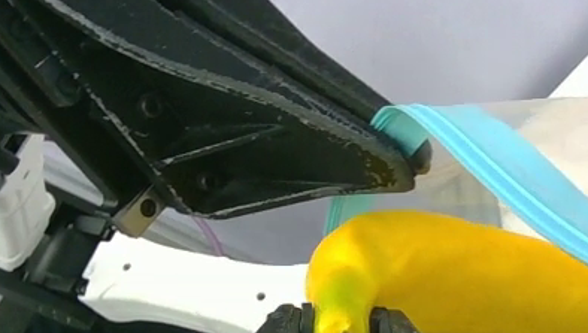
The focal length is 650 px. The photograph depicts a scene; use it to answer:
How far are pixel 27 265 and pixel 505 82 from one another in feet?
1.531

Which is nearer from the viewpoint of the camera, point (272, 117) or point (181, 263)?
point (272, 117)

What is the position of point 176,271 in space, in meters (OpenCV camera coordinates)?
(-0.087, 0.079, 0.492)

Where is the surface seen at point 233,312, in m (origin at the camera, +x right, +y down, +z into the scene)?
(-0.042, 0.103, 0.452)

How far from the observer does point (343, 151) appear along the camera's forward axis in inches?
6.70

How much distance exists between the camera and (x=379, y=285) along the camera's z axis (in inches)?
5.91

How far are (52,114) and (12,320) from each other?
0.765 m

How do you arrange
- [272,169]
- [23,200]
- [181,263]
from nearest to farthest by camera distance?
[272,169] → [23,200] → [181,263]

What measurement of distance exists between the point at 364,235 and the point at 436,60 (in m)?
0.514

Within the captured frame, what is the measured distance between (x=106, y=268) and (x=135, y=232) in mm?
320

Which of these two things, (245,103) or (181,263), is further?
(181,263)

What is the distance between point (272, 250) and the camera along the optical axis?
772 millimetres

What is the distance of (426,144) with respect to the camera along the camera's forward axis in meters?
0.166

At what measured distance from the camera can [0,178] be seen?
358mm

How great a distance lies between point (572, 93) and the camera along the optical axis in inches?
22.96

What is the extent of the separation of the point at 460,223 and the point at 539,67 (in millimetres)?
515

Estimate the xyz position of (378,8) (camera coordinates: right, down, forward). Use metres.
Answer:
(0.081, -0.147, 0.622)

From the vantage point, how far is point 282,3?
2.075 ft

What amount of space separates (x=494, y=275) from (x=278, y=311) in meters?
0.060

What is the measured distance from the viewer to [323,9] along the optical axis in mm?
631

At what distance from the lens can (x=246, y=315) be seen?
17.57 inches

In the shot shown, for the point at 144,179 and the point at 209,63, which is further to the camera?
the point at 144,179

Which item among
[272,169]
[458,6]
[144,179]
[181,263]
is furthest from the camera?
[458,6]
